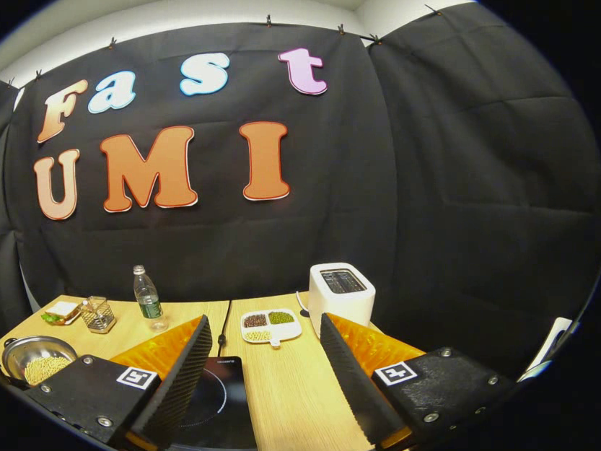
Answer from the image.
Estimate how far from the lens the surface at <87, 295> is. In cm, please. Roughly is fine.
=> 62
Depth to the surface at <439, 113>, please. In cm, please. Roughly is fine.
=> 67
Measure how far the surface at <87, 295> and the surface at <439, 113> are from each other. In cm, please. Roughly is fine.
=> 168
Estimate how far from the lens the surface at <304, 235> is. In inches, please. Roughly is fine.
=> 33
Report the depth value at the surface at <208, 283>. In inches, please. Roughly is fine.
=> 30
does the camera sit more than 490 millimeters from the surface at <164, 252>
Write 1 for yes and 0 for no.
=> 1
